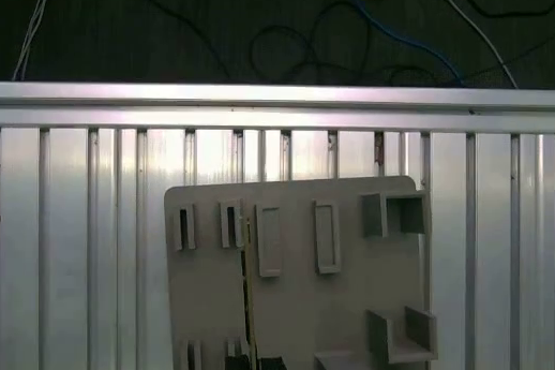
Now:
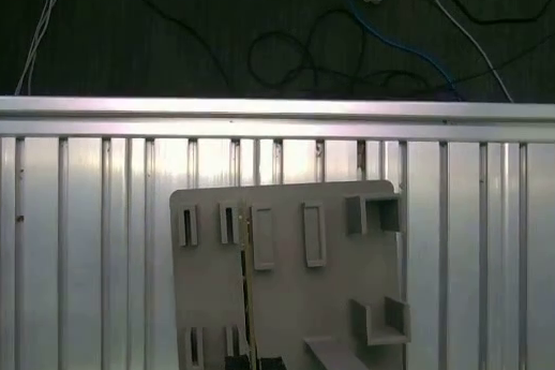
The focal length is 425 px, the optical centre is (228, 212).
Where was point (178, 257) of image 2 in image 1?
[173, 263]
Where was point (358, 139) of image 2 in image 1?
[375, 131]
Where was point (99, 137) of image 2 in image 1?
[85, 128]
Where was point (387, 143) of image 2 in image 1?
[407, 134]
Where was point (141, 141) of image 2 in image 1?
[133, 131]
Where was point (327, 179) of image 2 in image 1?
[340, 175]
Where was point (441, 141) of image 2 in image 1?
[468, 132]
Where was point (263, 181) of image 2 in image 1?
[269, 177]
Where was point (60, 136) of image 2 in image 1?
[41, 127]
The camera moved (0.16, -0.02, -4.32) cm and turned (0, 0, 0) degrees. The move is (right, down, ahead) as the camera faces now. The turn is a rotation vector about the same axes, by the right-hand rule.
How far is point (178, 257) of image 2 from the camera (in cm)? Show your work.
Same point in image 1: (173, 263)
Lens distortion: small
Without the rotation = (173, 263) rotated by (0, 0, 0) degrees = (173, 263)
Parallax in y = 263 - 257 = 6 px, too small to triangulate
Depth ≈ 38.6 cm
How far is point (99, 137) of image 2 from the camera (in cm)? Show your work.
Same point in image 1: (85, 128)
Lens distortion: small
Without the rotation = (85, 128) rotated by (0, 0, 0) degrees = (85, 128)
Parallax in x = 85 - 99 = -14 px
Pixels from centre = 85 - 228 = -143 px
Depth = (focal length * move right - pixels from centre * move ahead) / parallax = (425 * 0.16 - (-143) * (-4.32)) / (-14) = (68 - 617.76) / (-14) = -549.76 / (-14) = 39.3 cm
